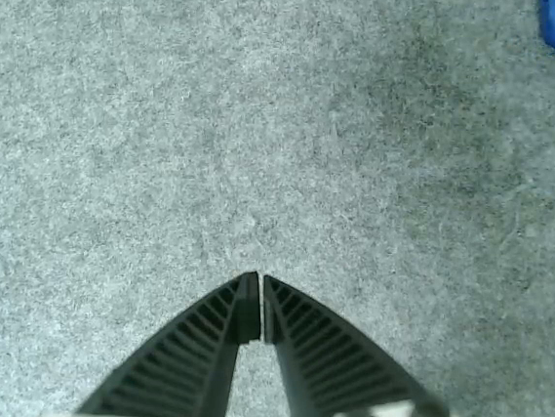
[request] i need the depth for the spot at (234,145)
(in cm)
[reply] 26.3 centimeters.
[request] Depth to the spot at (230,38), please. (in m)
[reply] 0.260 meters.
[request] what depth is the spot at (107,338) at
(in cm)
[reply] 28.2 centimeters.
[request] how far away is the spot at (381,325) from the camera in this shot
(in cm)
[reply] 26.0 centimeters.
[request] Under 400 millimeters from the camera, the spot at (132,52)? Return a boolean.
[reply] True
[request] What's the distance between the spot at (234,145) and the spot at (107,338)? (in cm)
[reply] 14.6 centimeters.
